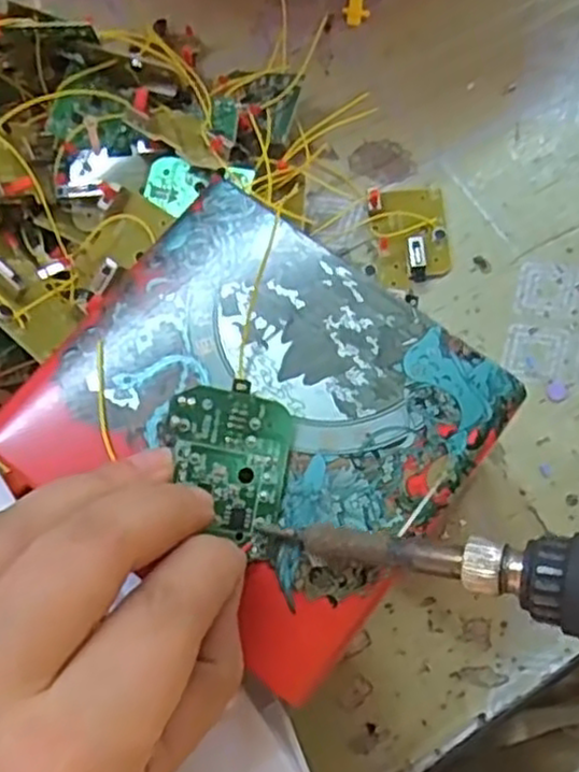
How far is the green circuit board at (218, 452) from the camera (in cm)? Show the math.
Endpoints: (237, 378), (238, 545)
True size ≈ 4.5 cm
Size in pixels = √((238 - 237)² + (545 - 378)²) = 167 px
Focal length ≈ 770 px
Depth = focal length · true size / size in pixels = 770 · 4.5 / 167 = 20.7 cm
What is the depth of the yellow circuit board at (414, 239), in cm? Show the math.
Endpoints: (406, 188), (406, 291)
True size ≈ 4.4 cm
Size in pixels = 291 - 188 = 103 px
Depth = focal length · true size / size in pixels = 770 · 4.4 / 103 = 32.9 cm
